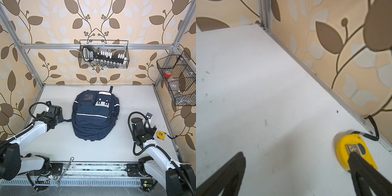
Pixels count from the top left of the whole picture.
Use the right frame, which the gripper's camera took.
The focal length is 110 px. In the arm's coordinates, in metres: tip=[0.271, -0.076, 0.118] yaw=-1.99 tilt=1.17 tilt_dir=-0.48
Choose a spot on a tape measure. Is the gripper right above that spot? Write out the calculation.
Tape measure: pixel (343, 149)
Where the gripper would land: (287, 174)
Gap right in the picture ≈ 0.094 m
Gap up in the picture ≈ 0.032 m
Picture right, in the arm's axes = (cos(yaw), sin(yaw)) = (cos(-1.99), sin(-1.99)) = (-0.407, -0.913)
Picture up, in the arm's axes = (-sin(yaw), cos(yaw)) = (0.913, -0.407)
Move = gap right × picture right + gap up × picture up = 0.094 × (-0.407, -0.913) + 0.032 × (0.913, -0.407) = (-0.009, -0.099) m
New position = tip + move = (0.271, -0.076) + (-0.009, -0.099) = (0.262, -0.175) m
Distance to move = √((-0.009)² + (-0.099)²) = 0.099 m
Lined up (within 0.02 m)? 0.099 ≥ 0.02, so no
